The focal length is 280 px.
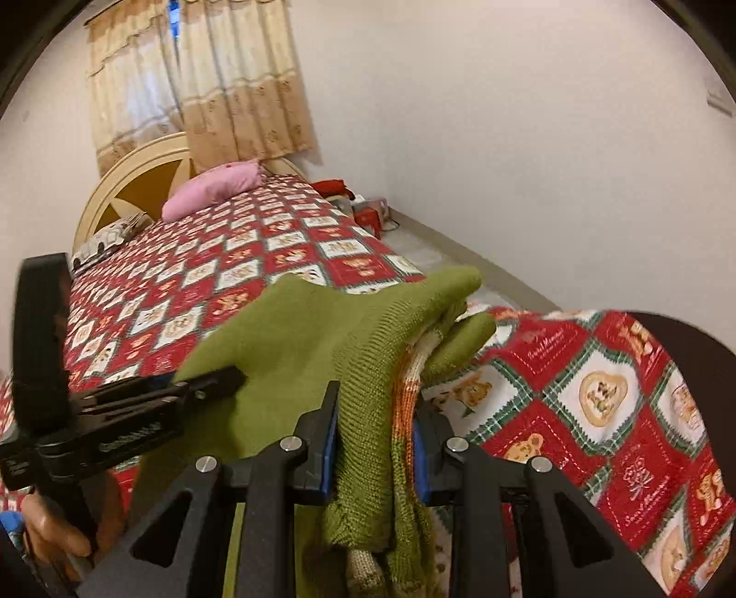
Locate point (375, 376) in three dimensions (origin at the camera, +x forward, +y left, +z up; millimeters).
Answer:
(101, -1, -21)

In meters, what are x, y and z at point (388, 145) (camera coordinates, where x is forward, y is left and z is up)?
(1.694, -0.121, 1.197)

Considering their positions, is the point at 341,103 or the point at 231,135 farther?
the point at 341,103

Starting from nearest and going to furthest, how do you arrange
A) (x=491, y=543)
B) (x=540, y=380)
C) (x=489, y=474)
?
(x=491, y=543) → (x=489, y=474) → (x=540, y=380)

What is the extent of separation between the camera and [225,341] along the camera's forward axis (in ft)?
0.58

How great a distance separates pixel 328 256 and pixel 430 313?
38.1 centimetres

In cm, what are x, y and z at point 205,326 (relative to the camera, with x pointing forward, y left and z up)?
(33.9, 22.5, -1.1)

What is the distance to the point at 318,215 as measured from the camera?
2.335 feet

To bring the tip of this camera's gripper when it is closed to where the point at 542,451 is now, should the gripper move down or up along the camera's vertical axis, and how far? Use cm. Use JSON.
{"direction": "down", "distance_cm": 5.4}

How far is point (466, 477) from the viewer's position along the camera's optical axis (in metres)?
0.06

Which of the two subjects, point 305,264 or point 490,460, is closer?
point 490,460

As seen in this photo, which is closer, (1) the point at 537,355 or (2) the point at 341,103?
(1) the point at 537,355

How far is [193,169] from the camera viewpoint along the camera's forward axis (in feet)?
4.43

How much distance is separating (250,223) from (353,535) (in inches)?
30.92

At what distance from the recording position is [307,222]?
0.64m

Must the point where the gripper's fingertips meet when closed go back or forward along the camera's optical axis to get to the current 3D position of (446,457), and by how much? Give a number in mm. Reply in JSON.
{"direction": "back", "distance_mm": 57}

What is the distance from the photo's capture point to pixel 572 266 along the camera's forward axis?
0.87m

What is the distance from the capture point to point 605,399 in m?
0.16

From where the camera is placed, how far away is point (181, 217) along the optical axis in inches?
42.87

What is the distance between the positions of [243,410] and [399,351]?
118 mm

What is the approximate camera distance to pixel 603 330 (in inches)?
8.60

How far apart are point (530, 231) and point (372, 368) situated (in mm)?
1188

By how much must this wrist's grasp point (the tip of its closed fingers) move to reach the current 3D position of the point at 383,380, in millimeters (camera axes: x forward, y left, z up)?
(-31, -3, 15)

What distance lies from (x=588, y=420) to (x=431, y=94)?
154.9cm

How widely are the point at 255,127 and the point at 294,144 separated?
28.9 centimetres

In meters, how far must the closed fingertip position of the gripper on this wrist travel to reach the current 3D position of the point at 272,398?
0.08

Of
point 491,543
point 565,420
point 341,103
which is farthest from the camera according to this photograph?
point 341,103
